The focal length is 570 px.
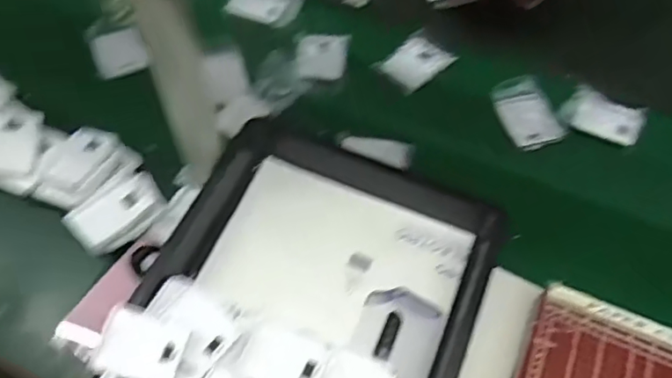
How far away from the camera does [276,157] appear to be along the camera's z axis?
789mm

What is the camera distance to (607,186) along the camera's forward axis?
2.948ft

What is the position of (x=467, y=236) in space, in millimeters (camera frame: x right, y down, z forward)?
(177, 65, 767)

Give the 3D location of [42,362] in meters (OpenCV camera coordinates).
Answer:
(-0.509, 0.302, 0.988)

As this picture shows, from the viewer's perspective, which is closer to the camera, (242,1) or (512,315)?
(512,315)

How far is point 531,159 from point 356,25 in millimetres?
374

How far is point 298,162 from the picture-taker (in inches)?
31.07

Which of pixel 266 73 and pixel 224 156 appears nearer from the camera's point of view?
pixel 224 156

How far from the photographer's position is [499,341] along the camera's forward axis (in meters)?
0.710

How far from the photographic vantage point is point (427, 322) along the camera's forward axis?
69.5 cm

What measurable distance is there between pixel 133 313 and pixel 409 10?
0.670 meters

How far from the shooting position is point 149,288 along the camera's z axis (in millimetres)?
650

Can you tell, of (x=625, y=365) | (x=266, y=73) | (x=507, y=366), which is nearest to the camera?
(x=625, y=365)

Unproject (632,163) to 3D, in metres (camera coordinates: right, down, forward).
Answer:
(0.459, -0.039, 0.881)

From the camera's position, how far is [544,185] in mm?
919

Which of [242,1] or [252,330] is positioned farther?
[242,1]

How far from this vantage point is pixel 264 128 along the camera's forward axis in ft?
2.528

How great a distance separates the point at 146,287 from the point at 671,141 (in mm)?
817

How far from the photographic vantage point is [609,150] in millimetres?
878

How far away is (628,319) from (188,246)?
20.80 inches

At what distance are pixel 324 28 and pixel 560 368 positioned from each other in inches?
25.48

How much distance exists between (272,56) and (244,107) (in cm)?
10.7

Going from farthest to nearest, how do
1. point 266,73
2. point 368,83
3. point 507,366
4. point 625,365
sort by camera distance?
point 368,83 → point 266,73 → point 507,366 → point 625,365
